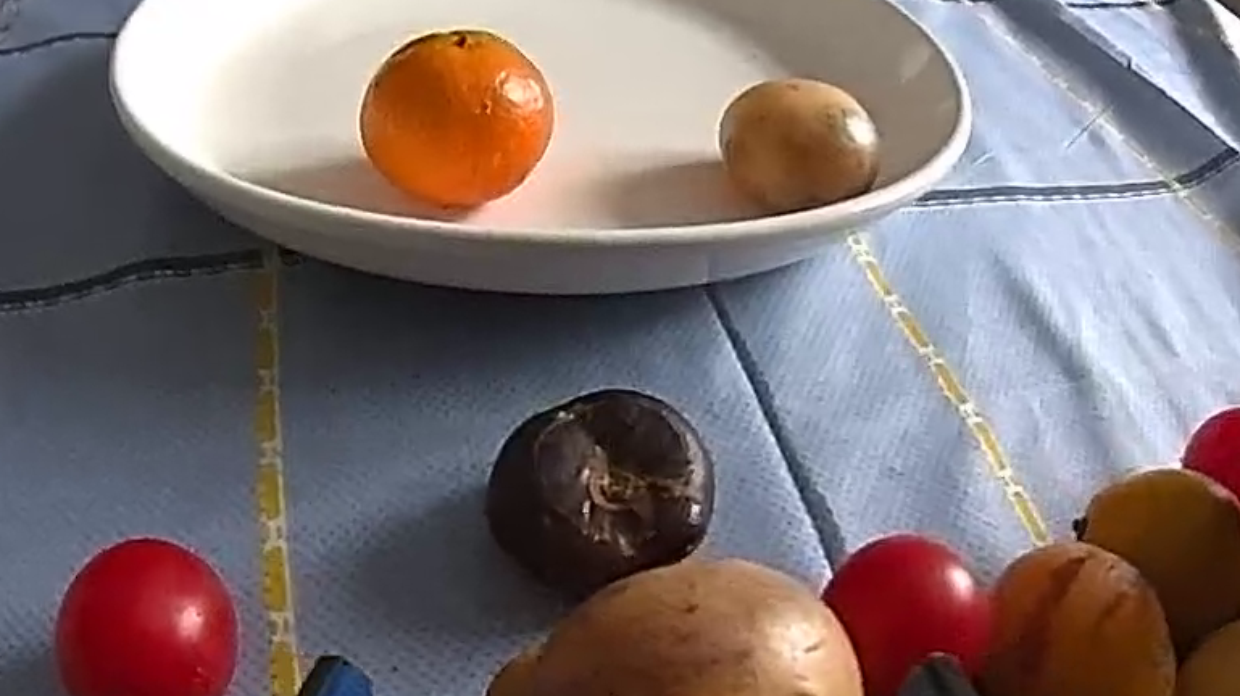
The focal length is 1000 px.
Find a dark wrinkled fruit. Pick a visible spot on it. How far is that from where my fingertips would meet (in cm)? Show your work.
Where the fingertips would meet: pixel (631, 689), depth ≈ 13.1 cm
Dark wrinkled fruit: pixel (595, 488), depth ≈ 17.6 cm
Ahead = object depth − fingertip depth = 17.6 − 13.1 = 4.5 cm
Right of the fingertips ≈ -0.6 cm
Down from the fingertips ≈ -2.4 cm
Distance = √(ahead² + right² + down²) = √(4.5² + (-0.6)² + (-2.4)²) = 5.1 cm
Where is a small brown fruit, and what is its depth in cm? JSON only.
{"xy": [797, 145], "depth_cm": 24.2}
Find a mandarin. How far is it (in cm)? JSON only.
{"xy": [458, 121], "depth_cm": 22.3}
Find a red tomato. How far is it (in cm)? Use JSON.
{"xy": [149, 637], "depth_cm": 13.8}
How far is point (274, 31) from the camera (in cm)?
30.4
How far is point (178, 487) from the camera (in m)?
0.188
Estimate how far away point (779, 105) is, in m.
0.245
